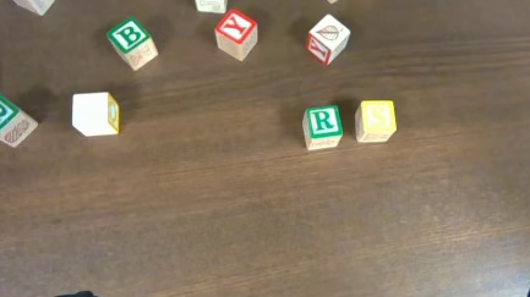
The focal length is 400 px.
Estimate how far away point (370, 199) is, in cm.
37.5
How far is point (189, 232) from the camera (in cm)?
35.2
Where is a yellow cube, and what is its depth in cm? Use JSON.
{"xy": [377, 126], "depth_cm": 36.3}
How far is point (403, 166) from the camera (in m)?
0.387
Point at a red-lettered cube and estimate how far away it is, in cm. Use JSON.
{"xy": [238, 28], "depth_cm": 37.7}
